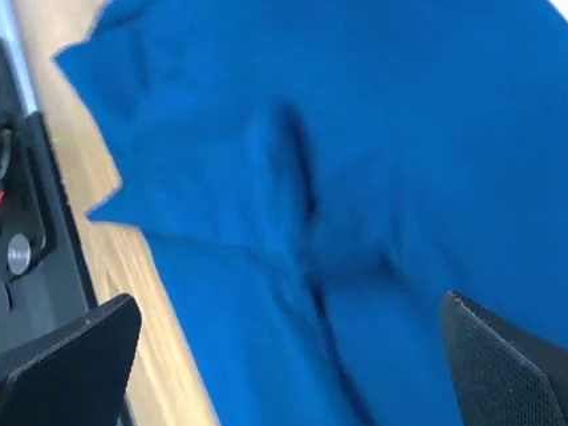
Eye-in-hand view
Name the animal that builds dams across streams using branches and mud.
The beaver.
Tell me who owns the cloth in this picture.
Can't tell from the photo.
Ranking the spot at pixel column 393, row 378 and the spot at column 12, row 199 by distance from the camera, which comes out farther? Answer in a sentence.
Between the spot at pixel column 393, row 378 and the spot at column 12, row 199, the object deeper in the scene is the spot at column 12, row 199.
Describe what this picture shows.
A blurry close-up shows a crumpled blue cloth on a light wood-like surface, with a dark object along the left edge and two dark gripper fingers at the bottom corners.
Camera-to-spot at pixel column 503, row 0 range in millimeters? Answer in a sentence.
The spot at pixel column 503, row 0 appears at a camera distance of 202 mm.
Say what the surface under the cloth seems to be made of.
It seems to be made of light-coloured wood.
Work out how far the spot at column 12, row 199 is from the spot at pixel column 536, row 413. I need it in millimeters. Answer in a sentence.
Between the spot at column 12, row 199 and the spot at pixel column 536, row 413, the distance is 410 mm.
